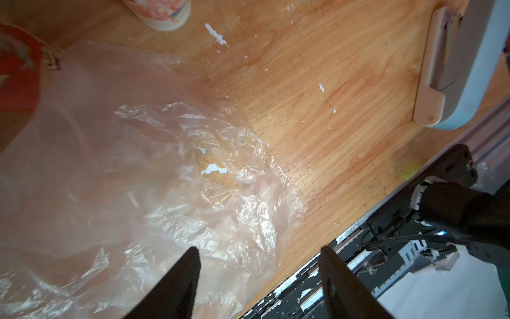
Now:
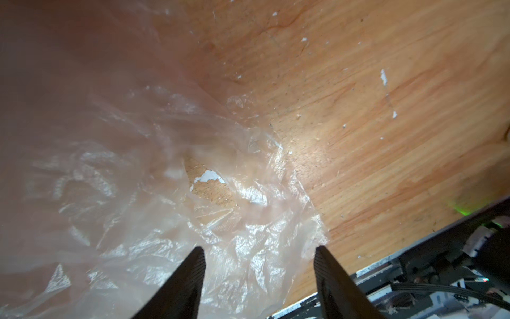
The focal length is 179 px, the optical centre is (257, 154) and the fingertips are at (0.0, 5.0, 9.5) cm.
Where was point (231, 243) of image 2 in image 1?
[233, 211]
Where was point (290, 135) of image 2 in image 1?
[266, 132]
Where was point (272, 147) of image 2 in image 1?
[255, 141]
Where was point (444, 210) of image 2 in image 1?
[388, 176]
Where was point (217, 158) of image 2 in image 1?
[217, 151]
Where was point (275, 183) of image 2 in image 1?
[260, 166]
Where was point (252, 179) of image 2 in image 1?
[243, 163]
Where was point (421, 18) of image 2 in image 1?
[336, 51]
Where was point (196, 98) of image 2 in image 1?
[200, 110]
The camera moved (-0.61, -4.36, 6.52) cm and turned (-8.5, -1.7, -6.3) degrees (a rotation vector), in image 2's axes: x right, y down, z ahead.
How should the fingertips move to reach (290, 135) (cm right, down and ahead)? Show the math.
Match in image 1: (266, 132)
Lens distortion: small
With the camera's turn undone = (266, 132) rotated by (8.5, 1.7, 6.3) degrees = (276, 106)
Disparity in y = 106 - 135 = -29 px
Pixels from centre = 106 - 154 = -48 px
Depth = (focal length * move down - pixels from centre * move ahead) / disparity = (179 * (-4.36) - (-48) * 6.52) / (-29) = (-780.44 - (-312.96)) / (-29) = -467.48 / (-29) = 16.1 cm
Right of the camera = (x - centre x) * depth / focal length = (290 - 257) * 16.1 / 179 = 3.0 cm
Down from the camera = (y - centre y) * depth / focal length = (135 - 154) * 16.1 / 179 = -1.7 cm
From the fingertips = (right, down, depth) - fingertips = (3.0, -1.7, 16.1) - (0.0, 5.0, 9.5) = (3.0, -6.7, 6.6) cm
Between the fingers? no
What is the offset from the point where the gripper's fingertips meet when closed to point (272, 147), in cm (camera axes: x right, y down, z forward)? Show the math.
Match in image 1: (255, 141)
Lens distortion: small
With the camera's turn undone = (255, 141) rotated by (8.5, 1.7, 6.3) degrees = (263, 114)
Disparity in y = 114 - 147 = -33 px
Pixels from centre = 114 - 154 = -40 px
Depth = (focal length * move down - pixels from centre * move ahead) / disparity = (179 * (-4.36) - (-40) * 6.52) / (-33) = (-780.44 - (-260.8)) / (-33) = -519.64 / (-33) = 15.7 cm
Right of the camera = (x - centre x) * depth / focal length = (272 - 257) * 15.7 / 179 = 1.3 cm
Down from the camera = (y - centre y) * depth / focal length = (147 - 154) * 15.7 / 179 = -0.6 cm
From the fingertips = (right, down, depth) - fingertips = (1.3, -0.6, 15.7) - (0.0, 5.0, 9.5) = (1.3, -5.6, 6.2) cm
Between the fingers? no
